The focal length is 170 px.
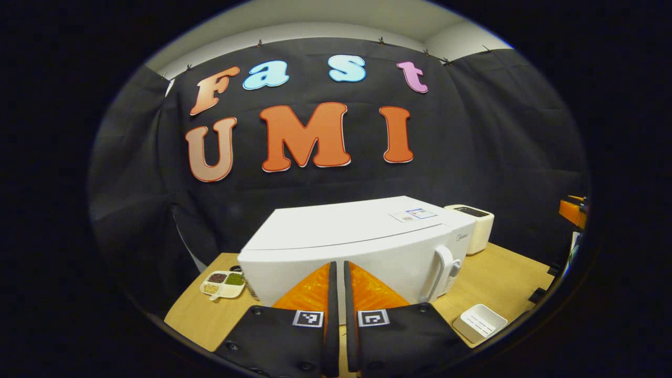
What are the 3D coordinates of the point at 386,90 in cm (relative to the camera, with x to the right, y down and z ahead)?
(26.4, -59.0, 68.5)

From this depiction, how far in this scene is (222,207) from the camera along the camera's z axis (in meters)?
0.676

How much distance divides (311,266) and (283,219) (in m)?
0.196

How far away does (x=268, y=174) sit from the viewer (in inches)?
26.62

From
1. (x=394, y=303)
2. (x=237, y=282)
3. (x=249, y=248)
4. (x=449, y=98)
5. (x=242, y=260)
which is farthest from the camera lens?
(x=449, y=98)

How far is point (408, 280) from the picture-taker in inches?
9.32

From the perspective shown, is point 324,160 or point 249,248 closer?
point 249,248

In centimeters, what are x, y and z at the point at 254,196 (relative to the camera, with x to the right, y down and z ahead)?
(-35.5, 2.3, 68.5)

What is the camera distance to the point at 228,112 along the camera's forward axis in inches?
23.33

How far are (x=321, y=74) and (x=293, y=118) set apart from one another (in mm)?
321

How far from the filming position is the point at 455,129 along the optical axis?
76.3cm

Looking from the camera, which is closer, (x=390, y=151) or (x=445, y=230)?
(x=445, y=230)

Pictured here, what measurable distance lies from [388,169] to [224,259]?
0.898 m

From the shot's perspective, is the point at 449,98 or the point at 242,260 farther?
the point at 449,98

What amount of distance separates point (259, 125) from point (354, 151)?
446 millimetres

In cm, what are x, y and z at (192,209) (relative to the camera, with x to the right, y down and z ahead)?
(-78.9, 11.2, 68.5)

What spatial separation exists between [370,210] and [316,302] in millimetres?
337

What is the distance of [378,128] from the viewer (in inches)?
28.15

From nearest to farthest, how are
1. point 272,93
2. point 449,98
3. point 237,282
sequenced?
1. point 237,282
2. point 272,93
3. point 449,98

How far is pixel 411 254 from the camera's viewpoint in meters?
0.225

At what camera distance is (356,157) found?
2.370ft

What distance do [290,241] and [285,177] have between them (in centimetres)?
48.6

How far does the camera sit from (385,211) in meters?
0.387
